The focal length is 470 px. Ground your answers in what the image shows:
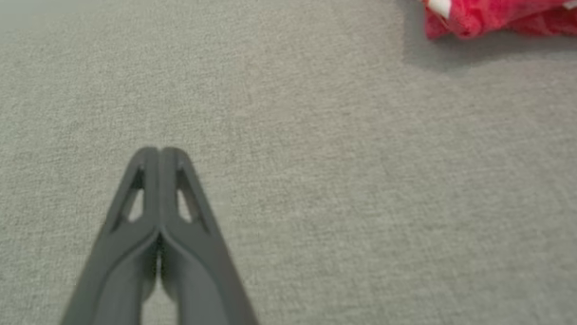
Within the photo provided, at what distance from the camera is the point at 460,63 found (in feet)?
0.876

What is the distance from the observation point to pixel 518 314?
0.181 m

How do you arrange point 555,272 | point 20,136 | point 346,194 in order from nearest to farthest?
1. point 555,272
2. point 346,194
3. point 20,136

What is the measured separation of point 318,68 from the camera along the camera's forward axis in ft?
0.889

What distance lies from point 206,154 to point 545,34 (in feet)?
0.622

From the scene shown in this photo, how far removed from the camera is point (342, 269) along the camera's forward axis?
190mm

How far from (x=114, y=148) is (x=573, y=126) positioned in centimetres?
21.2

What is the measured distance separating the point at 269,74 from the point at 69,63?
149 mm

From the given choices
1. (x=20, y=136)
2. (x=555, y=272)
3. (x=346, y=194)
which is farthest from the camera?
(x=20, y=136)

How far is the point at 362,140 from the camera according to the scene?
0.763 feet

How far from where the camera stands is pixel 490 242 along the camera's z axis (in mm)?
198

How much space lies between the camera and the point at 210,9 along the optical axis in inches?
13.40

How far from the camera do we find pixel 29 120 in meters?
0.260

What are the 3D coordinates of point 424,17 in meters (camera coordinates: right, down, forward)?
(0.078, -0.086, 0.300)

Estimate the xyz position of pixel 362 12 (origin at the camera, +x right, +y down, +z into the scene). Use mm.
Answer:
(45, -95, 311)

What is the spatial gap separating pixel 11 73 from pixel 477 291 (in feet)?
1.023

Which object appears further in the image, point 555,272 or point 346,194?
point 346,194

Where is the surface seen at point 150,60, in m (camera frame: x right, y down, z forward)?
(-0.089, -0.068, 0.294)

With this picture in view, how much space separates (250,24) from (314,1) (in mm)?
47

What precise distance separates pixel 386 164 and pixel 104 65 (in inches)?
7.58

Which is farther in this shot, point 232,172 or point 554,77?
point 554,77

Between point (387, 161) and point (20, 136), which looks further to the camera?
point (20, 136)

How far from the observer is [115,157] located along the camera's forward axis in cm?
23.3
